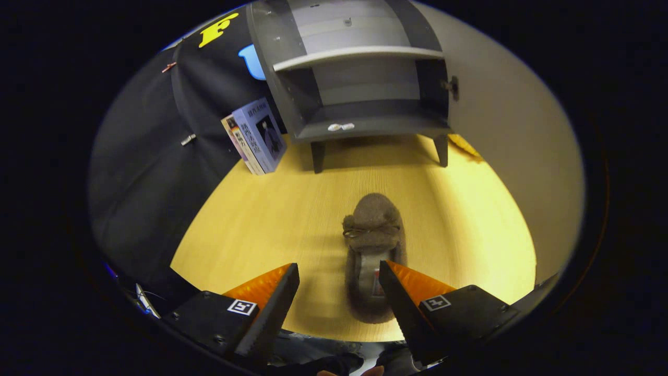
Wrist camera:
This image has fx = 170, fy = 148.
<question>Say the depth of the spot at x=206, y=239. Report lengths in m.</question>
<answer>Its depth is about 0.380 meters.</answer>
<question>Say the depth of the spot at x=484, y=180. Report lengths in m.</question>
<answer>Its depth is about 0.314 meters.</answer>
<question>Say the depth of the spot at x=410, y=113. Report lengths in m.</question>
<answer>Its depth is about 0.354 meters.</answer>
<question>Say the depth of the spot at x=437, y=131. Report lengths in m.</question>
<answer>Its depth is about 0.290 meters.</answer>
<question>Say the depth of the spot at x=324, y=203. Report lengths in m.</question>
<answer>Its depth is about 0.383 meters.</answer>
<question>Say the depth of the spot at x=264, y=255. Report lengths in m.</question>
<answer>Its depth is about 0.312 meters.</answer>
